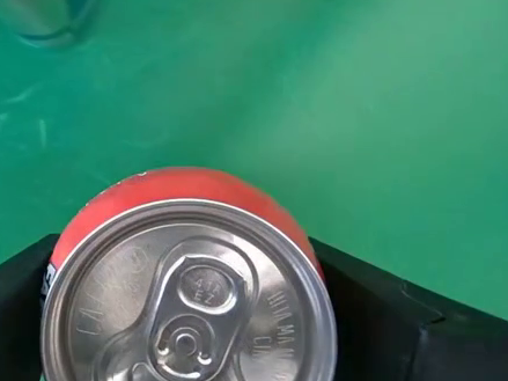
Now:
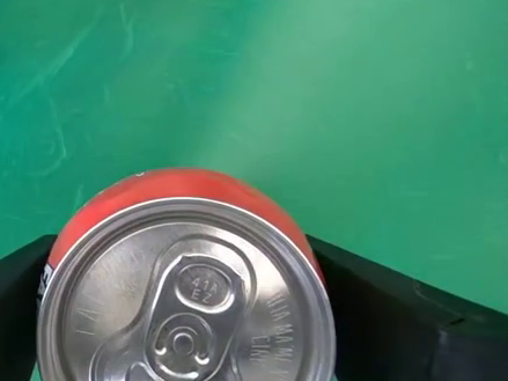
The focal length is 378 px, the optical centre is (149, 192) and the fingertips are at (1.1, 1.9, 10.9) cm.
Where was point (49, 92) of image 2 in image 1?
[161, 71]
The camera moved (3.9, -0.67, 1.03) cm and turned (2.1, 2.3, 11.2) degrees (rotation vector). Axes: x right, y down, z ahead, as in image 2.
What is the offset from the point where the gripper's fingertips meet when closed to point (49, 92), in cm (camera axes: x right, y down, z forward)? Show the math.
Same point in image 1: (161, 71)
Lens distortion: small
Without the rotation = (161, 71) rotated by (-2.1, -2.3, -11.2) degrees = (124, 87)
Shift in x = 124 - 49 = 75 px
Pixels from centre = 124 - 149 = -25 px
Depth = (focal length · move right - pixels from centre · move ahead) / shift = (378 · 3.9 - (-25) · 1.03) / 75 = (1474.2 - (-25.75)) / 75 = 1499.95 / 75 = 20.0 cm
Right of the camera = (x - centre x) · depth / focal length = (49 - 149) · 20.0 / 378 = -5.3 cm
Down from the camera = (y - centre y) · depth / focal length = (92 - 192) · 20.0 / 378 = -5.3 cm
Offset = (right, down, depth) - fingertips = (-5.3, -5.3, 20.0) - (1.1, 1.9, 10.9) = (-6.4, -7.2, 9.1) cm
Between the fingers? no
